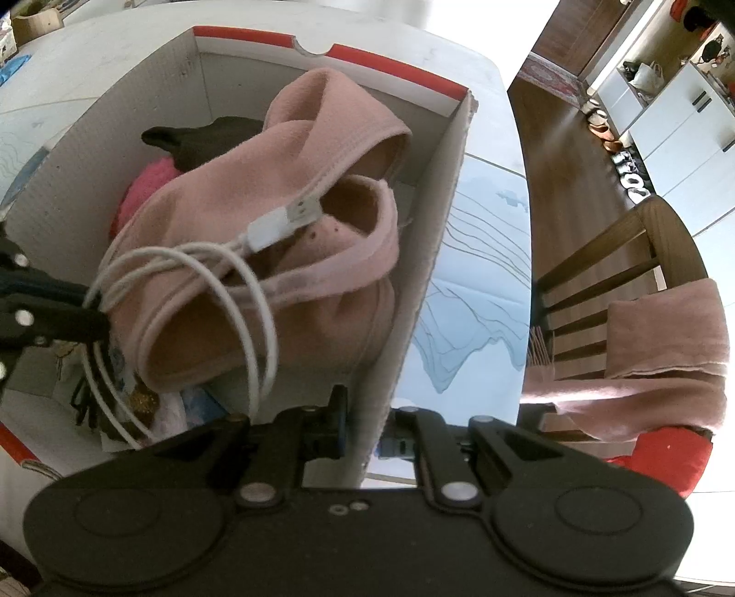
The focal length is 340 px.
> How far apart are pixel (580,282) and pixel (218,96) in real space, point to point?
~138.8 centimetres
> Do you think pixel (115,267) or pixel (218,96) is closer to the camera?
pixel (115,267)
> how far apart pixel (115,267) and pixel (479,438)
~15.3 centimetres
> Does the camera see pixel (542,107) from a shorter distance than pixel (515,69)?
no
